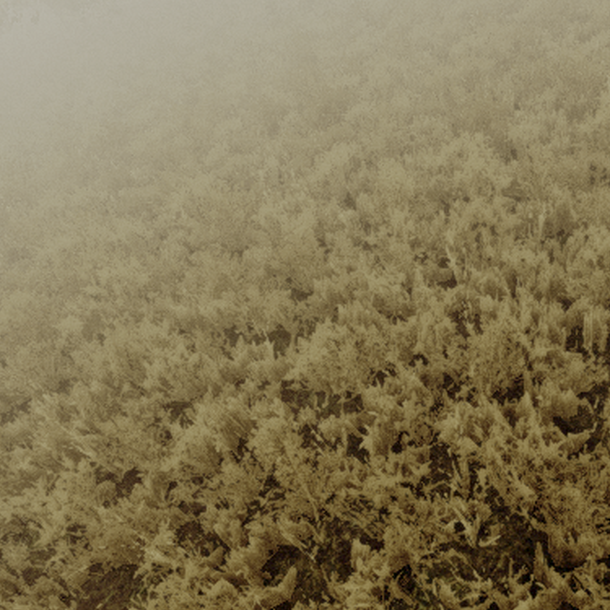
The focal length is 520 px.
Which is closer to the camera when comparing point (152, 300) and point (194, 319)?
point (194, 319)

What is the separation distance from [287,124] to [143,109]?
13.8 feet

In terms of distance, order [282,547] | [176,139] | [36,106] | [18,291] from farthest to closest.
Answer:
1. [36,106]
2. [176,139]
3. [18,291]
4. [282,547]

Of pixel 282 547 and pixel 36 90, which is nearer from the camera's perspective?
pixel 282 547

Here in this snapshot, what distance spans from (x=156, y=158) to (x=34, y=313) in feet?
14.5

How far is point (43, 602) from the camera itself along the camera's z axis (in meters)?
3.64

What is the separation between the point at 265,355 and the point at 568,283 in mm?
2671

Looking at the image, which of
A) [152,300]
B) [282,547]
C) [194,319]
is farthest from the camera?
[152,300]

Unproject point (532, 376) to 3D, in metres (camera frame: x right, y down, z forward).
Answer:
(1.71, 0.54, 3.67)

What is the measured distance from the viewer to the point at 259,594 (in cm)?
297

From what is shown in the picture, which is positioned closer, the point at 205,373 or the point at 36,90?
the point at 205,373

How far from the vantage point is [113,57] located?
17629mm

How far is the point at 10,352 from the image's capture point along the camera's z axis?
5884mm

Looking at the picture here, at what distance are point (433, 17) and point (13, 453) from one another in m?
10.8

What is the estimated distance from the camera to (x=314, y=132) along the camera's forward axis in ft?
25.8

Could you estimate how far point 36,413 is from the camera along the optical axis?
16.8 feet

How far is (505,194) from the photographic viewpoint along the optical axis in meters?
5.87

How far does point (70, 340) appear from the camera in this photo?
237 inches

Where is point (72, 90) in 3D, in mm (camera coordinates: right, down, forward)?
(-6136, -5710, 15612)

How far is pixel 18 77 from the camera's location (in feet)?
68.6

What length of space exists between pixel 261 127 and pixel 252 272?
4.55 m

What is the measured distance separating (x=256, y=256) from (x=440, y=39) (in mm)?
6956

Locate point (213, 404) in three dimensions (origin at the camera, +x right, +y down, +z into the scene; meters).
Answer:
(-0.69, 0.79, 4.13)
